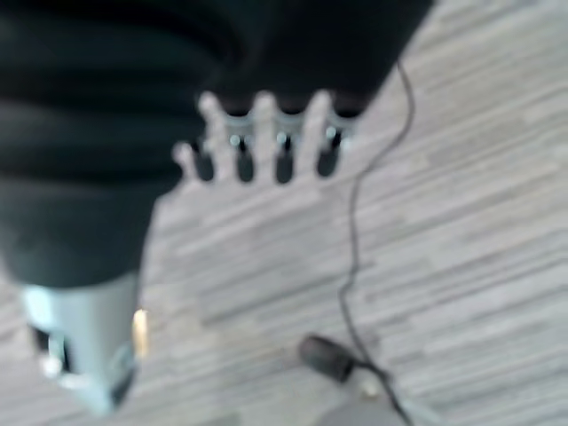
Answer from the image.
The surface at <428, 110> appears at a camera distance of 24 inches.
Measured from the camera, the closer of the surface at <291, 54> and the surface at <548, 240> is the surface at <291, 54>.
From the look of it, the surface at <41, 291> is 4 inches from the camera.
The distance between the lens and the surface at <43, 349> is 4 inches.
The camera sees the surface at <391, 191> at a depth of 24 inches.
